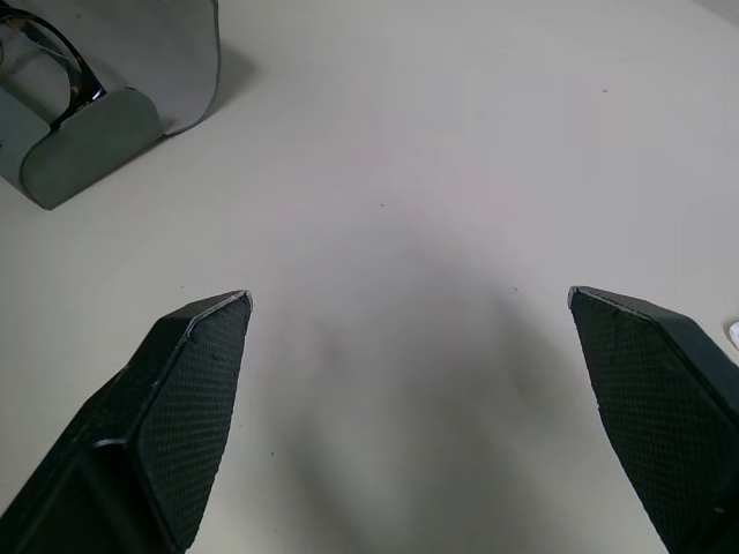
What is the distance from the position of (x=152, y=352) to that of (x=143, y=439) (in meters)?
0.013

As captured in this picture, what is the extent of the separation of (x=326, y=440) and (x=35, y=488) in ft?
0.318

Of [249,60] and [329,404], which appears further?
[249,60]

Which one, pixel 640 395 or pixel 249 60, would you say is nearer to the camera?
pixel 640 395

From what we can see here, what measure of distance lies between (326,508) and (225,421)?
6.2cm

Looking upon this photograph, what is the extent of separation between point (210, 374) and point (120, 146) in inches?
5.75

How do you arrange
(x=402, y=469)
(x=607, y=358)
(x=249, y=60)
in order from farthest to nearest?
(x=249, y=60)
(x=402, y=469)
(x=607, y=358)

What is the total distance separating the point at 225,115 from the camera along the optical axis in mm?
217

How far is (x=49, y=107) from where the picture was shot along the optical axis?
0.169 meters

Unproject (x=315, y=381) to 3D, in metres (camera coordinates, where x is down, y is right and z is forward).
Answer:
(0.035, -0.017, 0.150)

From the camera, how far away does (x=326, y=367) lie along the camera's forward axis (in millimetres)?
153

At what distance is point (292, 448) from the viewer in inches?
5.38

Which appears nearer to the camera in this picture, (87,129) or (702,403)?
(702,403)

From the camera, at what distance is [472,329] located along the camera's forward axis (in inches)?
6.59

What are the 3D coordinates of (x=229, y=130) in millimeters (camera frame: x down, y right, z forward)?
(-67, -64, 212)

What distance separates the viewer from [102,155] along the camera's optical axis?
180 mm

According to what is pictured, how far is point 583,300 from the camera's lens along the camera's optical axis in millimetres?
95

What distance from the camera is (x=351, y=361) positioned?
0.515ft

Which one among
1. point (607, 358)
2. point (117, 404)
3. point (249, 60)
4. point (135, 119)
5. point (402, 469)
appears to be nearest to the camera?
point (117, 404)

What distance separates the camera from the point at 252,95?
22.7cm

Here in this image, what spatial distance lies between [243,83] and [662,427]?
0.745 ft

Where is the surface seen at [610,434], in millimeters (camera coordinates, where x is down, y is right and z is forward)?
(30, 45, 85)

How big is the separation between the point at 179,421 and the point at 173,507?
0.012 meters
